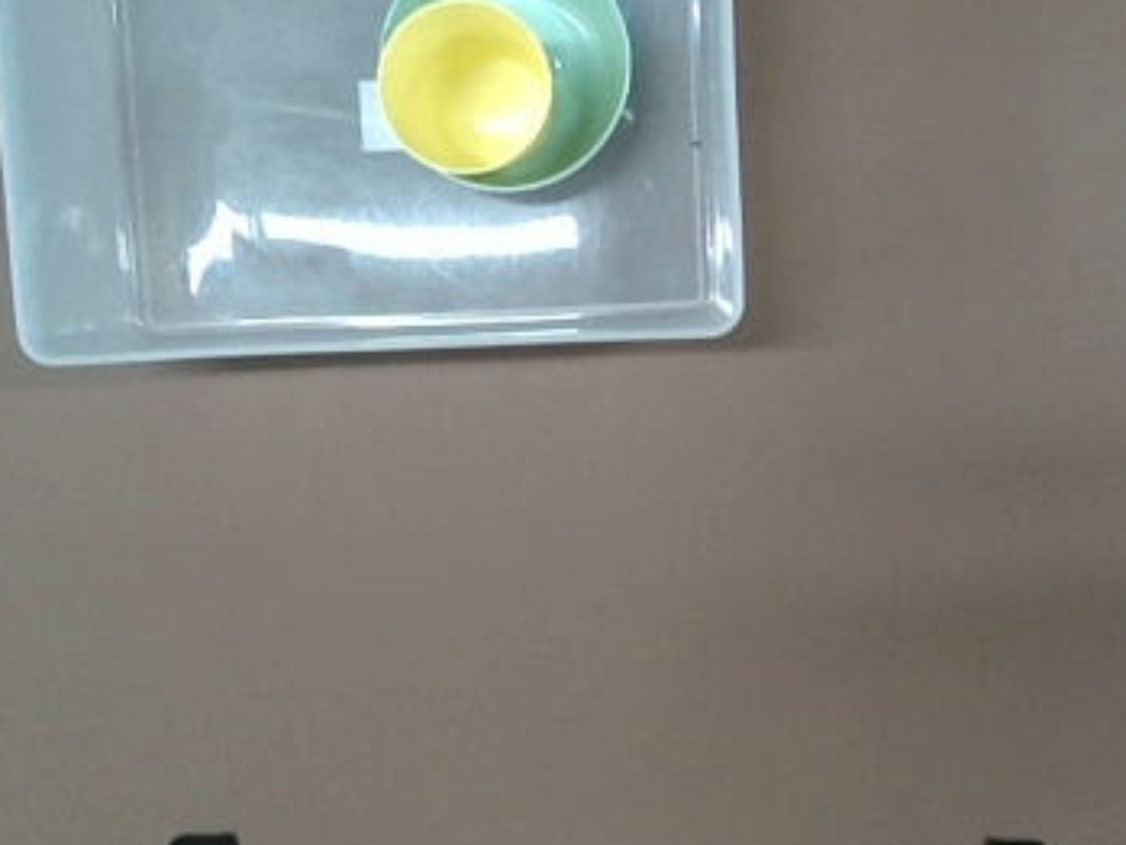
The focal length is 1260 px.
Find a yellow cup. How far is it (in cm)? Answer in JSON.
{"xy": [462, 66], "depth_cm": 56.3}
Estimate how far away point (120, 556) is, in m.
0.659
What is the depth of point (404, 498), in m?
0.656
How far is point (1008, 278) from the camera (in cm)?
64.6
